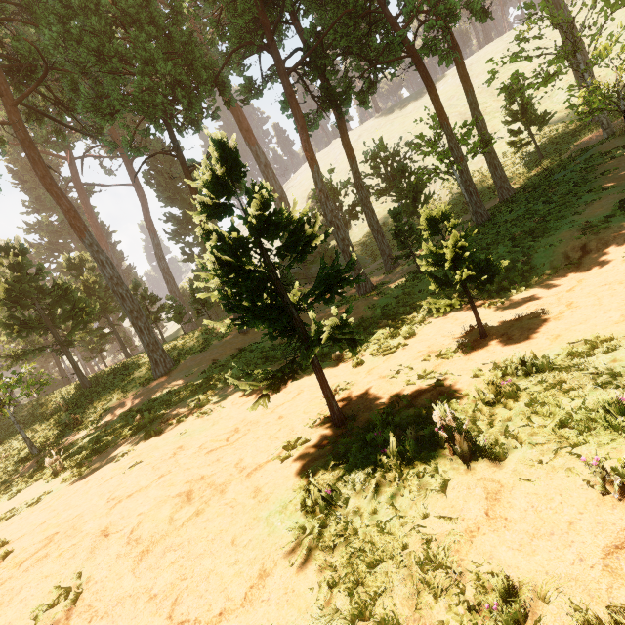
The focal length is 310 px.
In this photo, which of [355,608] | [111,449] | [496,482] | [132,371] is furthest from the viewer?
[132,371]

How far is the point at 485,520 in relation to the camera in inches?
136

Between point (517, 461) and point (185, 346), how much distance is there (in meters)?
21.2

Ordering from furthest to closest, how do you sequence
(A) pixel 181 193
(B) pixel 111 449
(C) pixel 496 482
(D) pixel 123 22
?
(A) pixel 181 193 > (D) pixel 123 22 > (B) pixel 111 449 > (C) pixel 496 482

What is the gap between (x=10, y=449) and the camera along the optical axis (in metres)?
17.8

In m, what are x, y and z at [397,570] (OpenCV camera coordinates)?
(0.89, 2.70, 3.27)

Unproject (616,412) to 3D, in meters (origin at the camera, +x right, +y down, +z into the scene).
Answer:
(3.67, 1.21, 3.77)

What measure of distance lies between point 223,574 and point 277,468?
6.90 feet

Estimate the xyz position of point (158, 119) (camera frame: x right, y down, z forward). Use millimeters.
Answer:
(-7913, -9923, 16078)

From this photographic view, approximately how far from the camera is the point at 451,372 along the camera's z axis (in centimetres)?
701

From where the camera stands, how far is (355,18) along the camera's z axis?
1748 centimetres

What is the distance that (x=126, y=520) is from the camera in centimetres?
591

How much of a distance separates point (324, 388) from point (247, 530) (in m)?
2.87

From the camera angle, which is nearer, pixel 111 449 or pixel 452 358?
pixel 452 358

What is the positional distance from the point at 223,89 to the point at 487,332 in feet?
62.3

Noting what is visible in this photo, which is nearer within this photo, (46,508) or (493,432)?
(493,432)

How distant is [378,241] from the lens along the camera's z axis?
21.5 m

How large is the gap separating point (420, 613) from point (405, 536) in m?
0.78

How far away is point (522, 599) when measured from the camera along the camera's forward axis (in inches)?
103

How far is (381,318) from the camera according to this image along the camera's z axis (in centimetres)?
1449

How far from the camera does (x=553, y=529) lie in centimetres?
306

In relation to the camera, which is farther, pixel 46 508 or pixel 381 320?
pixel 381 320

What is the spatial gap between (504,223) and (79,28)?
22.2 m
